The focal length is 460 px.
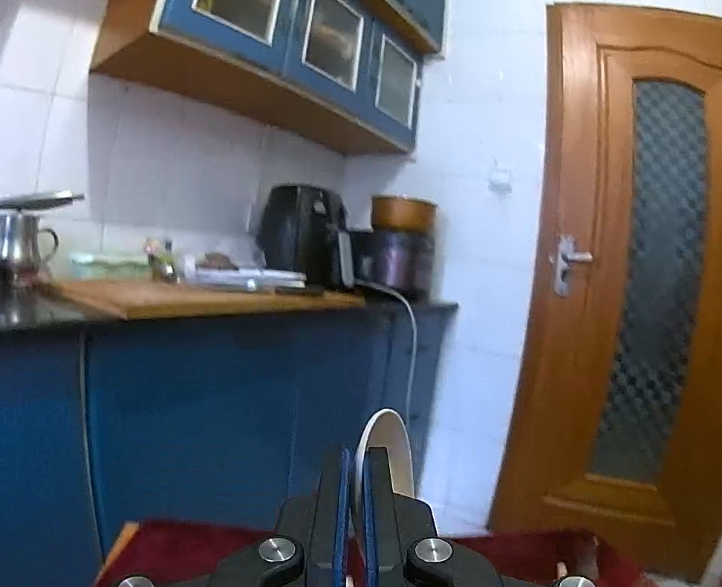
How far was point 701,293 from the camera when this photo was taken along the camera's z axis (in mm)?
1109

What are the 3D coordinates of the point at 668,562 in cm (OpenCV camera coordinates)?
(104.9, 87.5, 109.0)

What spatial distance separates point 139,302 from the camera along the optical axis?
1.925 ft

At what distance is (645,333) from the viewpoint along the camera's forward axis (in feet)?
3.91

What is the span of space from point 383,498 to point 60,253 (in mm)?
1096

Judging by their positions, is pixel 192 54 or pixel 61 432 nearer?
pixel 61 432

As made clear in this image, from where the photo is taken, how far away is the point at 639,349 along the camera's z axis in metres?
1.20

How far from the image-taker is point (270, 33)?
979mm

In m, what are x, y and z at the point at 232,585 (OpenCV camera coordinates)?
(-0.021, 0.048, 0.063)

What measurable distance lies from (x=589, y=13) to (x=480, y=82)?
49.8cm

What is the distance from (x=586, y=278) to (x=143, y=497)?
1267 millimetres

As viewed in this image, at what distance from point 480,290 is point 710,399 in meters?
0.86

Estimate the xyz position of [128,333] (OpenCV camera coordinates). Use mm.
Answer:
(-332, 52, 594)

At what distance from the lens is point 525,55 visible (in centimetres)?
142.4

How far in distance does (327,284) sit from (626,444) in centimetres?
104.4

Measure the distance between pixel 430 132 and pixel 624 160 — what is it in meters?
0.71

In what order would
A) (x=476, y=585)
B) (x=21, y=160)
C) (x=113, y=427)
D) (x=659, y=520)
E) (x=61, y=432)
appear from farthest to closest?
(x=659, y=520), (x=21, y=160), (x=113, y=427), (x=61, y=432), (x=476, y=585)

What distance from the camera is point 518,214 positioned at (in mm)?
1459

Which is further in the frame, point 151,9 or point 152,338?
point 151,9

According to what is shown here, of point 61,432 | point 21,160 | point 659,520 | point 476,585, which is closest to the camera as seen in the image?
point 476,585

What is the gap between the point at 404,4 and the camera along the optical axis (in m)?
1.32

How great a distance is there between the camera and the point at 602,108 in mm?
1224
